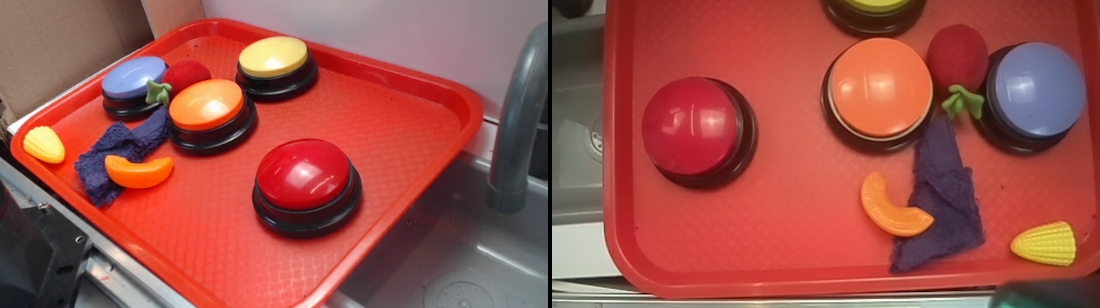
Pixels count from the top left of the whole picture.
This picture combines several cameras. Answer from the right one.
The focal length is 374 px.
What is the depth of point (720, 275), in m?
0.29
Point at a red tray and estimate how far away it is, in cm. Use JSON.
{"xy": [765, 227], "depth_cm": 29.3}
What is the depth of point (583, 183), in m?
0.30
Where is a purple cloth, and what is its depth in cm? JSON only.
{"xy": [942, 195], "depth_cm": 27.5}
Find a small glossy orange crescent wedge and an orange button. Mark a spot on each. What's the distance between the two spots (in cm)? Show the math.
Small glossy orange crescent wedge: pixel (894, 209), depth ≈ 27.7 cm
Orange button: pixel (878, 88), depth ≈ 26.2 cm
Offset in the image plane ≈ 8.6 cm
Depth offset = 27.7 - 26.2 = 1.5 cm
Total distance = √(offset in the image plane² + depth offset²) = √(8.6² + 1.5²) = 8.7 cm
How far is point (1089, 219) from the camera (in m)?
0.30
